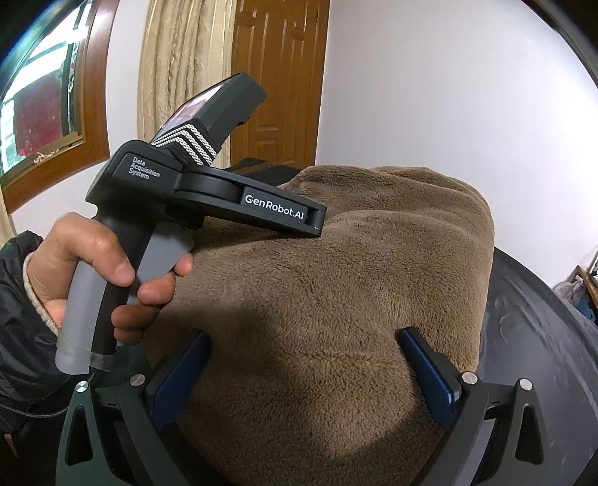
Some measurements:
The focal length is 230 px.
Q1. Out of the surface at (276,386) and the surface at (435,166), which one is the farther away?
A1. the surface at (435,166)

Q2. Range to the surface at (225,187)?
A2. around 87 mm

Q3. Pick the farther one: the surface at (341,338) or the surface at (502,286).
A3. the surface at (502,286)

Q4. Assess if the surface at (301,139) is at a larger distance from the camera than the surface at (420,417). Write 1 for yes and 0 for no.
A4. 1

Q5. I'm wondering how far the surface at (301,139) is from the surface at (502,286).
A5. around 1469 mm

